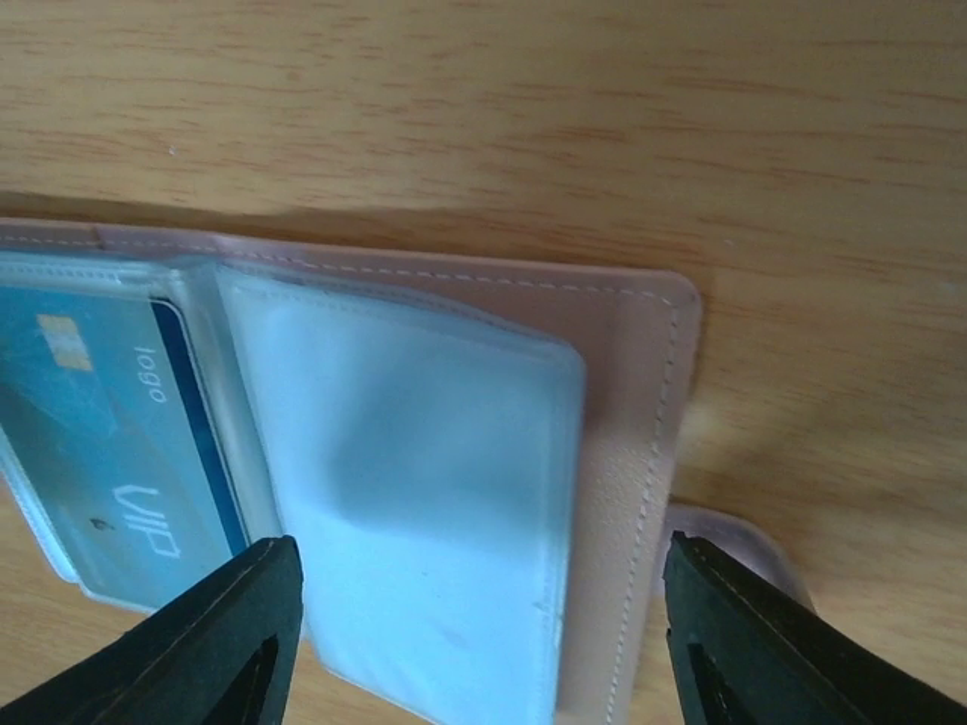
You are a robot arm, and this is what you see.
### Robot, how far are your fingertips from the thin credit card seen at [106, 423]?
[a] 16 cm [b] 8 cm
[b]

